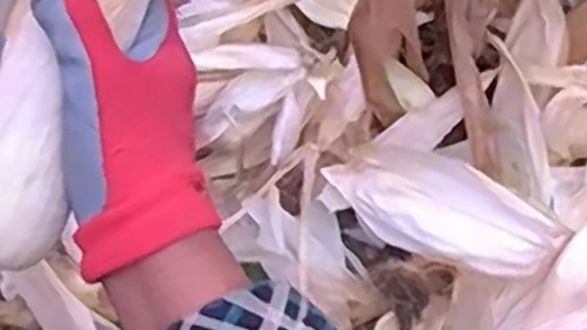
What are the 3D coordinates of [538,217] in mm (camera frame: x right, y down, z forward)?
(224, 48, 783)

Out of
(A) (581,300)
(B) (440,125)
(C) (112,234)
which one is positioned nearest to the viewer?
(C) (112,234)

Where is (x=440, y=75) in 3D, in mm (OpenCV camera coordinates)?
(156, -95, 911)

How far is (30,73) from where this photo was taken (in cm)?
39.1

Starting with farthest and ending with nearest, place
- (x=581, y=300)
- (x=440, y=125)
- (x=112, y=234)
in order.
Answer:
(x=440, y=125) → (x=581, y=300) → (x=112, y=234)

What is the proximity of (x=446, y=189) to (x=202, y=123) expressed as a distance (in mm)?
256

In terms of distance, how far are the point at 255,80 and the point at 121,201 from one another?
1.694ft

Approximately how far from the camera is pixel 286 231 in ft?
2.834

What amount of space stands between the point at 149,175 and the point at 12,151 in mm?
68

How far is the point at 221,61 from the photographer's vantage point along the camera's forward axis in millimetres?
875

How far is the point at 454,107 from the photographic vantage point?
82.9 centimetres

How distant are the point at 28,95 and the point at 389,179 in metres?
0.463

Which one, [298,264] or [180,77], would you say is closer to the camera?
[180,77]

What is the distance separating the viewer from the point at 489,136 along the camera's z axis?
0.849m

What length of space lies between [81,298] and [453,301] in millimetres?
357

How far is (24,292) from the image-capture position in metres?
0.856

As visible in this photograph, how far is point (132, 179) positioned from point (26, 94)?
0.066m

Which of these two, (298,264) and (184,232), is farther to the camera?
(298,264)

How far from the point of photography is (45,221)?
40.3 centimetres

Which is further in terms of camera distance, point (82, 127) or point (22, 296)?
point (22, 296)

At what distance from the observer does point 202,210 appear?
1.236 feet

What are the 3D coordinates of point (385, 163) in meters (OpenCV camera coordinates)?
(0.086, -0.001, 0.801)

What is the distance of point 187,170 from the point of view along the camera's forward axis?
380 mm
